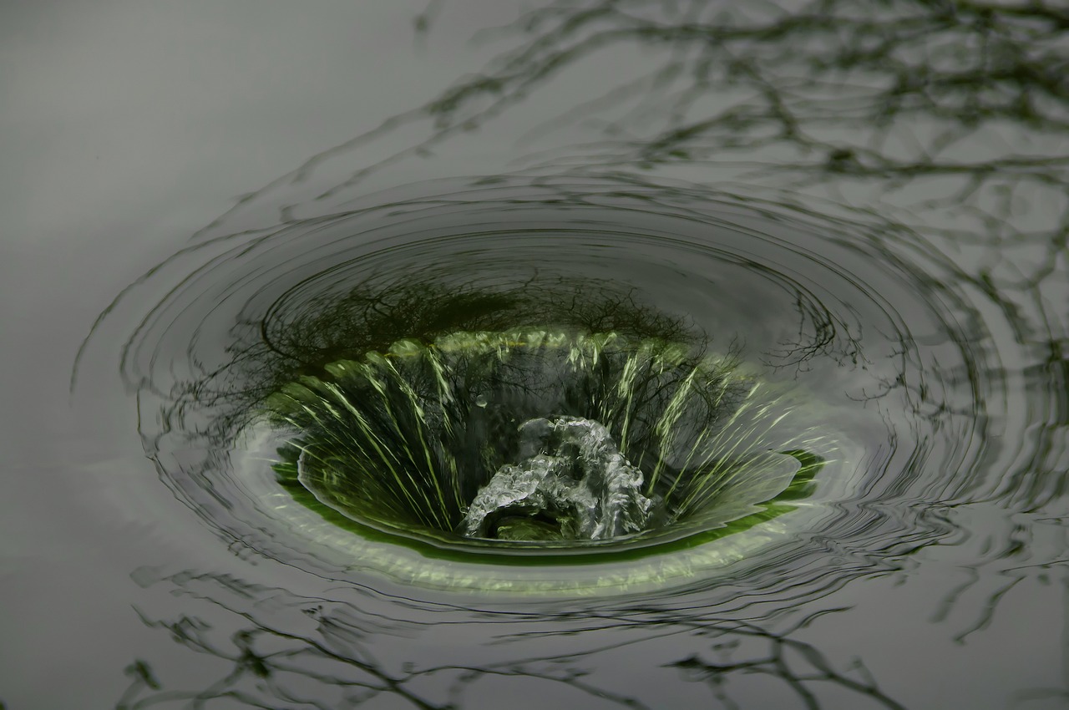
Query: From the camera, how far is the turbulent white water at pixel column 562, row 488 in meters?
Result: 1.29 m
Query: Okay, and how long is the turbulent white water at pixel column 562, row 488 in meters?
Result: 0.16 m
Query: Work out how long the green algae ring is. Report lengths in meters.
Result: 0.49 m
